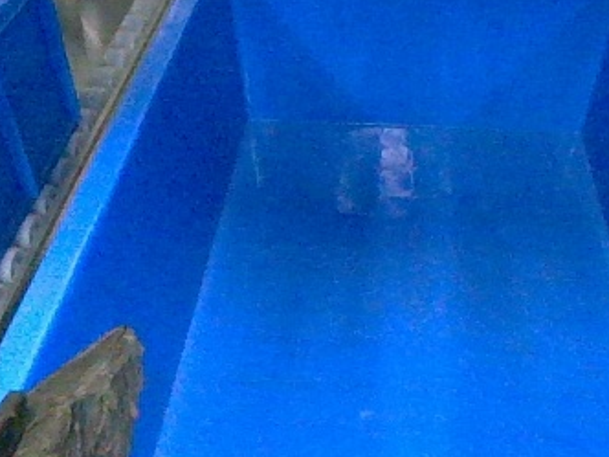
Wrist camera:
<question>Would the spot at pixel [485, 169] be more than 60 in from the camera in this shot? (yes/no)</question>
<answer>no</answer>
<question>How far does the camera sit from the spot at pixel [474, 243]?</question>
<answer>About 22.7 in from the camera.</answer>
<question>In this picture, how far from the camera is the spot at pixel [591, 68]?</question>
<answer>It's 24.7 in away.</answer>
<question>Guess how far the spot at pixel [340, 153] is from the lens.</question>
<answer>Looks like 26.4 in.</answer>
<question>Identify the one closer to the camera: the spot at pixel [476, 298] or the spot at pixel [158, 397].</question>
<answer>The spot at pixel [158, 397] is the nearer one.</answer>
